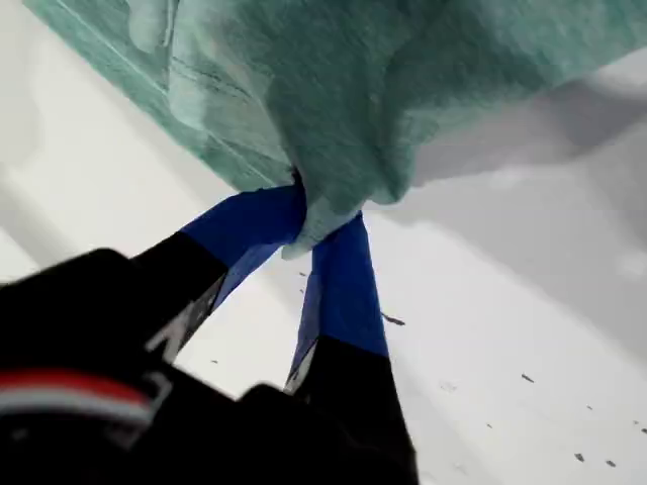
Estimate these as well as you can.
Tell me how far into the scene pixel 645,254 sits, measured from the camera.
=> about 13.6 centimeters
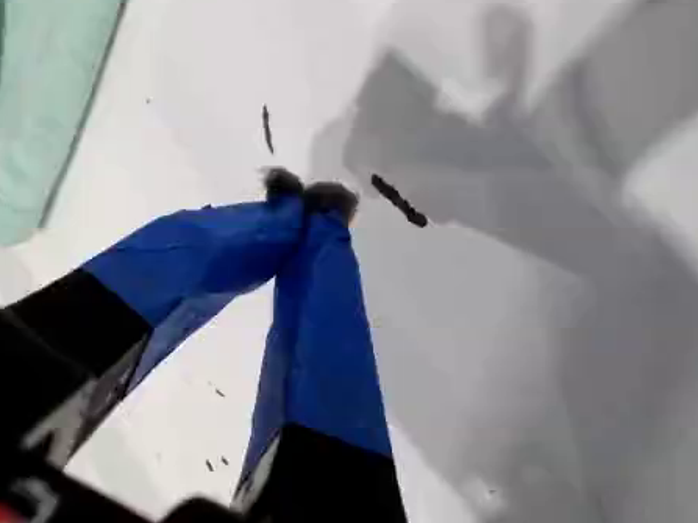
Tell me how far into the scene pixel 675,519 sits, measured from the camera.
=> about 15.5 centimeters
